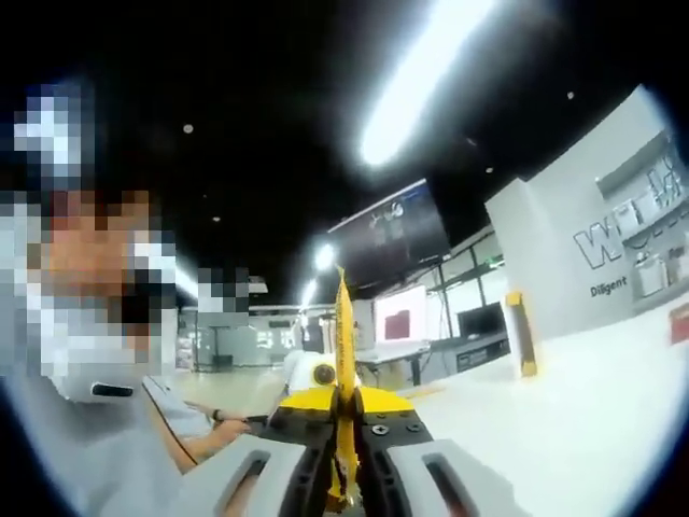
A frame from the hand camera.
Which has the larger depth value, the yellow post @ <515, 334> or the point at <324, 138>? -> The point at <324, 138>
I want to know how far the point at <469, 415> is from the camera. -> 0.3 meters
Camera-wise, the point at <444, 169> or the point at <275, 298>, which is closer? -> The point at <444, 169>
What's the distance from my viewpoint to the point at <225, 364>? -> 4.3 meters
Camera-to-point at <261, 222> range? -> 2.9 meters
From the camera, how far is the point at <178, 209>? -> 2.3 meters
